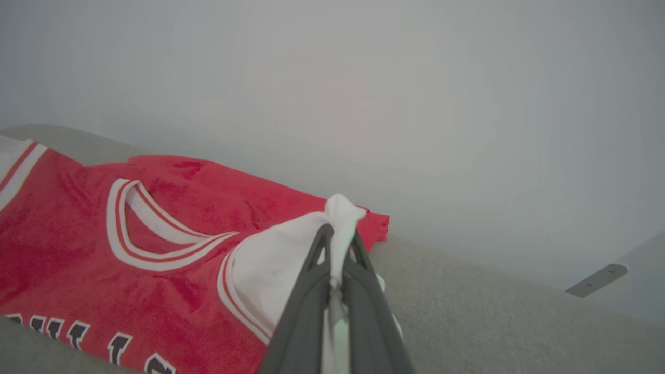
depth at pixel <226, 130> ... 0.411 m
farther from lens, pixel <324, 38> or pixel <83, 354> ... Pixel <324, 38>
pixel <576, 40> depth value ... 0.239 m
distance between pixel <83, 354> and pixel <226, 130> ... 0.313 m
dist pixel <147, 122> to pixel <324, 38> ... 0.350 m
camera range to pixel <430, 281> ... 0.269 m
